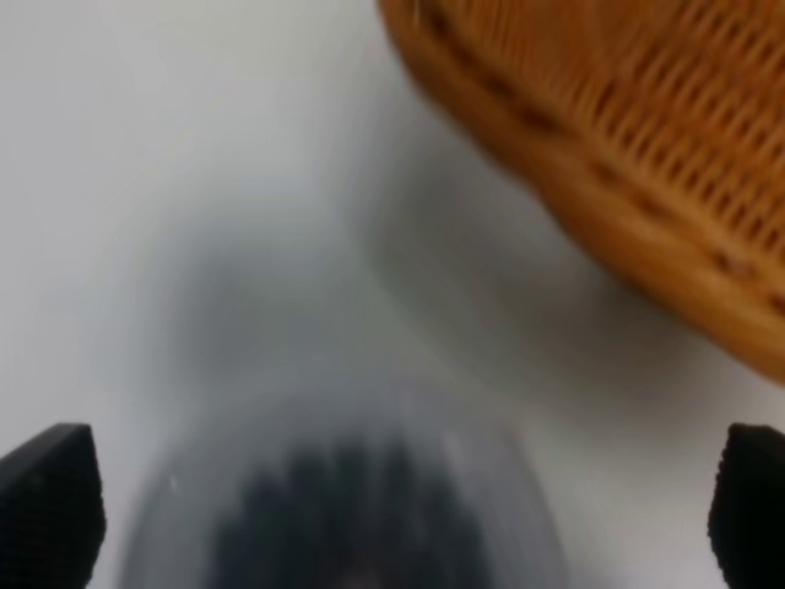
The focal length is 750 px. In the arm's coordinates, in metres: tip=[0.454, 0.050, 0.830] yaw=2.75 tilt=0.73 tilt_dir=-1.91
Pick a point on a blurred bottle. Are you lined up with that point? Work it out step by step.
Blurred bottle: at (345, 492)
Where the gripper would land if it went straight down: (408, 512)
Error right in the image ≈ -0.017 m
Error up in the image ≈ 0.005 m
Image right, in the arm's axes = (cos(yaw), sin(yaw)) = (cos(2.75), sin(2.75)) = (-0.924, 0.382)
Image up, in the arm's axes = (-sin(yaw), cos(yaw)) = (-0.382, -0.924)
Move = error right · image right + error up · image up = -0.017 · (-0.924, 0.382) + 0.005 · (-0.382, -0.924) = (0.014, -0.011) m
Goal = tip + move = (0.454, 0.050) + (0.014, -0.011) = (0.468, 0.039) m
Distance to move = √(0.014² + (-0.011)²) = 0.018 m
Lined up (within 0.02 m)? 0.018 < 0.02, so yes
